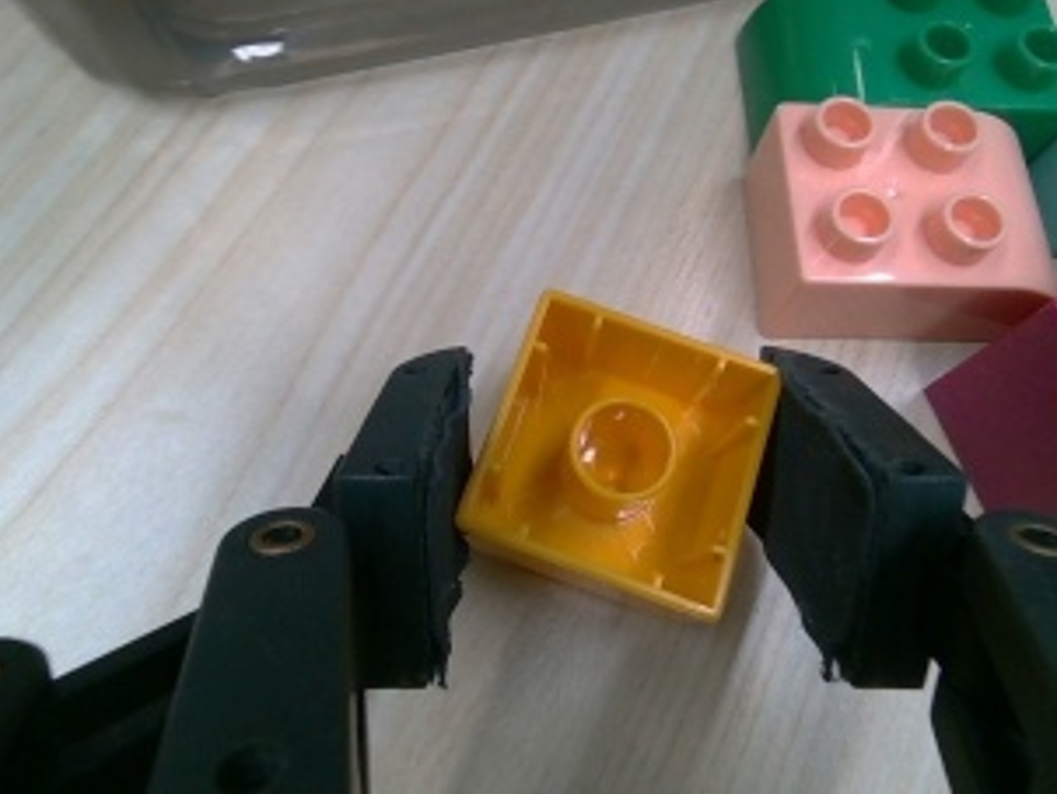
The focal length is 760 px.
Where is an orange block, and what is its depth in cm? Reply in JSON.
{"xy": [593, 519], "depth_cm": 9.1}
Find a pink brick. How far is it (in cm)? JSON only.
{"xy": [890, 211], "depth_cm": 10.6}
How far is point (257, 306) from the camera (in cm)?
12.2
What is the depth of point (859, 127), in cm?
11.4
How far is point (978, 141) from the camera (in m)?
0.111
